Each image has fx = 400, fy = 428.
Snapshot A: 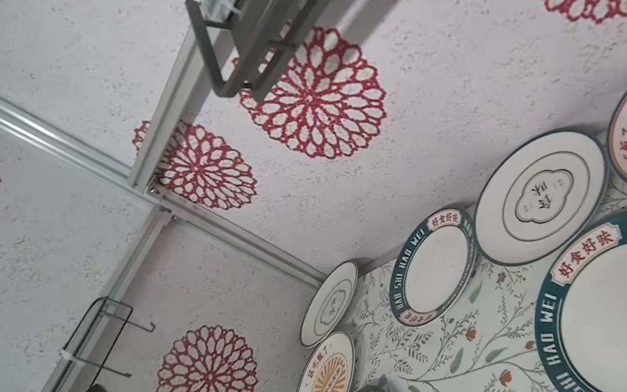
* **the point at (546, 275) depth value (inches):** 15
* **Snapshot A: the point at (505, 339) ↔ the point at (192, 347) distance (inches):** 22
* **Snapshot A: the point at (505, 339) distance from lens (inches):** 16
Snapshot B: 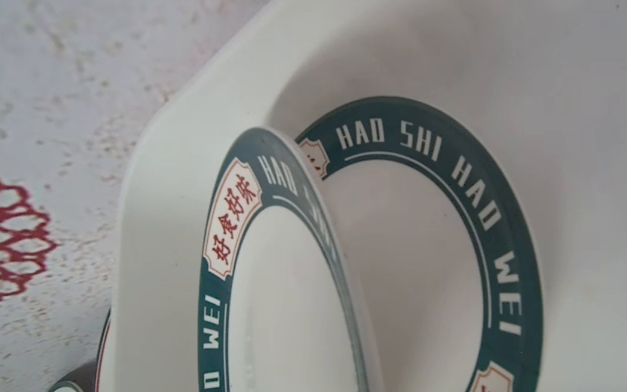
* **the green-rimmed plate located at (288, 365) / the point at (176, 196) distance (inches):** 5
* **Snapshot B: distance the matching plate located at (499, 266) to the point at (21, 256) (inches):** 12
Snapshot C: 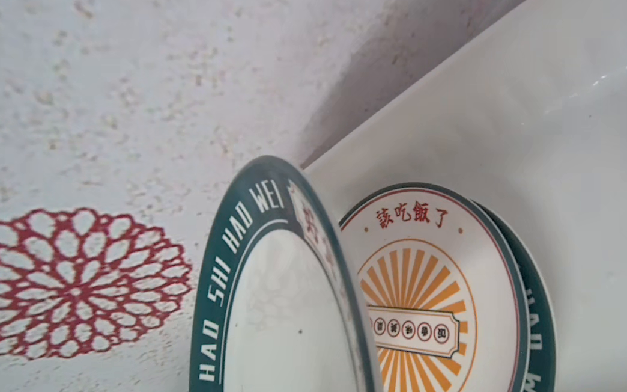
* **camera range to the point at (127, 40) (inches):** 10
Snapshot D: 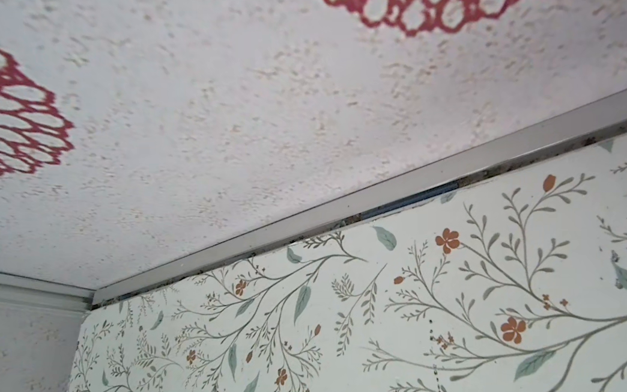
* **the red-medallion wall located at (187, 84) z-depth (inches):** 12
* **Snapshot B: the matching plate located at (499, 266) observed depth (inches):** 6
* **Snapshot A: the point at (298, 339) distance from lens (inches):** 34
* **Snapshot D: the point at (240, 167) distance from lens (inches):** 15
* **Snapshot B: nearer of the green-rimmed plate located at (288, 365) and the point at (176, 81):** green-rimmed plate located at (288, 365)
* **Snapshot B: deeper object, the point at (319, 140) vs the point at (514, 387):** point at (319, 140)
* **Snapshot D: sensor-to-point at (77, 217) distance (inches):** 19
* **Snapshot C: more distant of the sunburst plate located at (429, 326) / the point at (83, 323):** point at (83, 323)
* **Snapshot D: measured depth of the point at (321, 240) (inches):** 15
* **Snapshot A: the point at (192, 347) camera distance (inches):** 30
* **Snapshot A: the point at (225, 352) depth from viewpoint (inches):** 30
